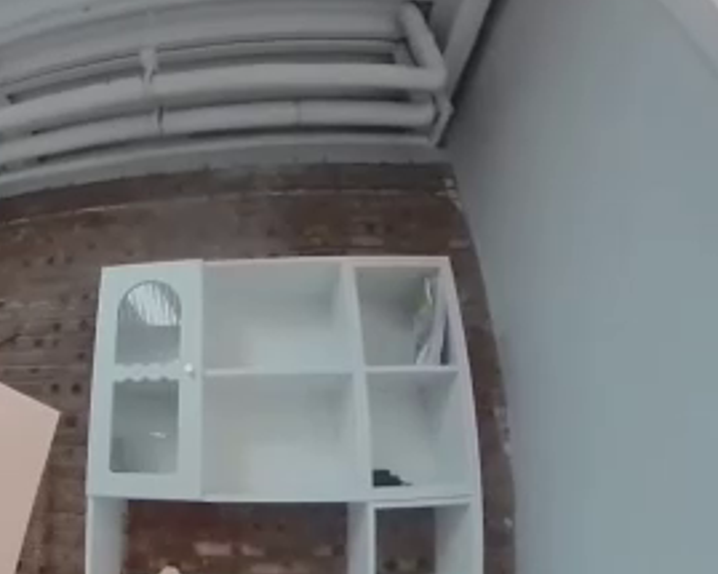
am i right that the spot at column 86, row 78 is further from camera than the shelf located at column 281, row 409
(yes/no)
yes
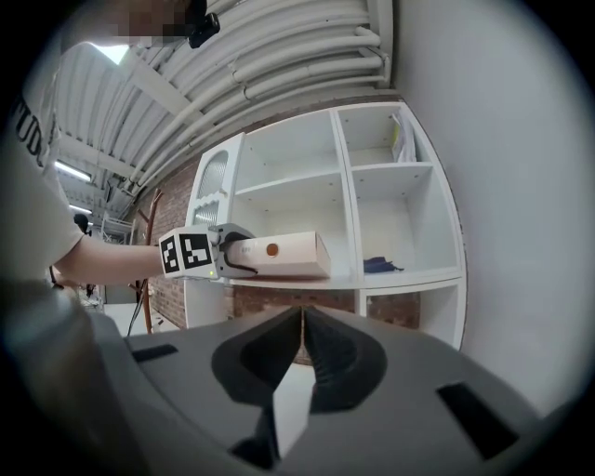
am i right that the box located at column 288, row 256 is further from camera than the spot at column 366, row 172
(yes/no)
no
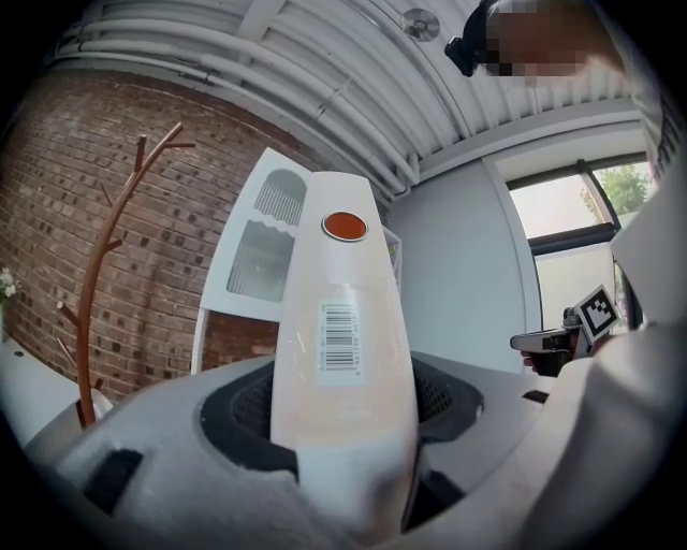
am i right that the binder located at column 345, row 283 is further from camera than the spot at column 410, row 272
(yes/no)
no
